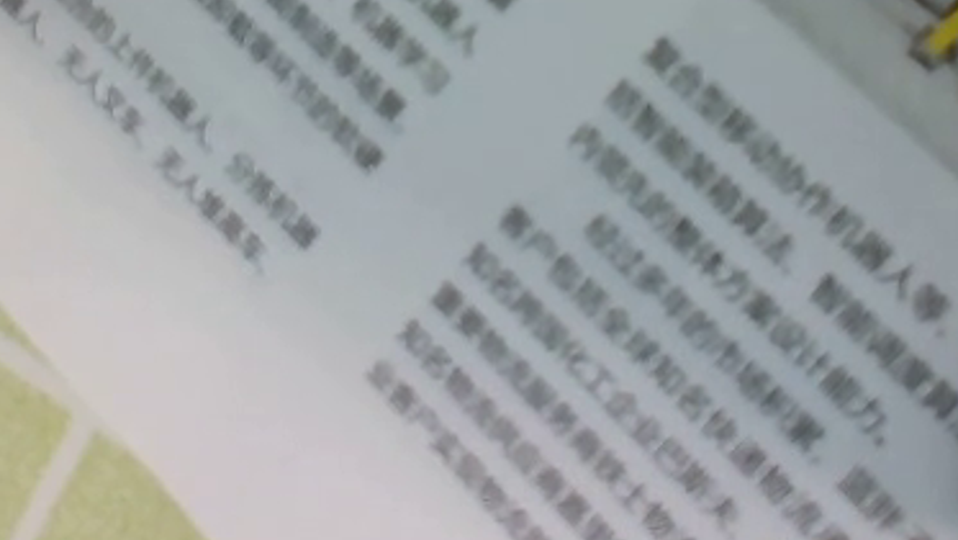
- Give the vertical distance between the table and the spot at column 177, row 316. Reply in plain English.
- Its height is 0.0cm.
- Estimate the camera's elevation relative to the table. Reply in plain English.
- The camera is at 13.6cm.
